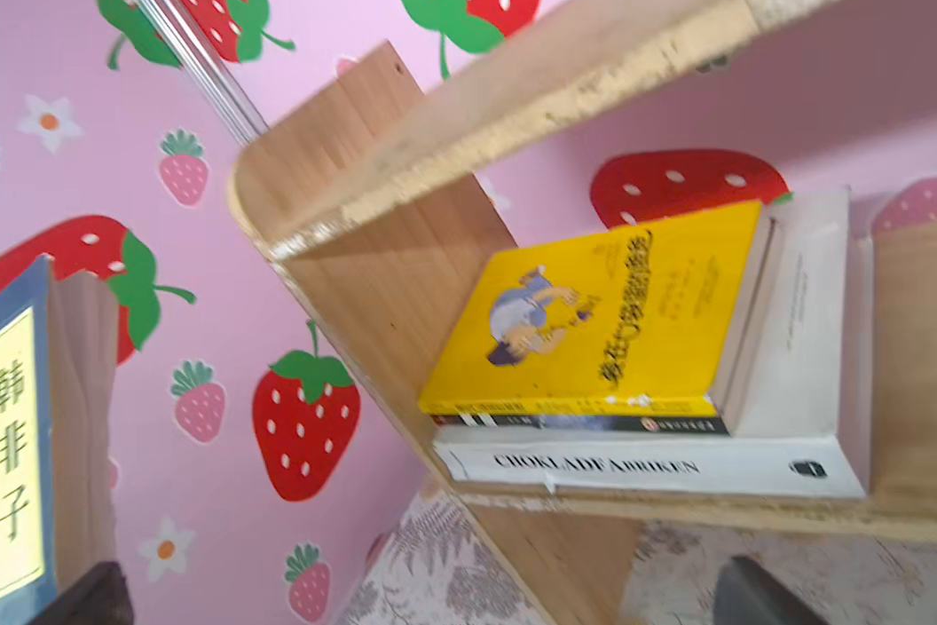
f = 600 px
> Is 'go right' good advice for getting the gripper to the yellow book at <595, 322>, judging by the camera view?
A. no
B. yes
B
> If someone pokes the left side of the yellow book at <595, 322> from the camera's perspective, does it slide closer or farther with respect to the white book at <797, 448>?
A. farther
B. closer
B
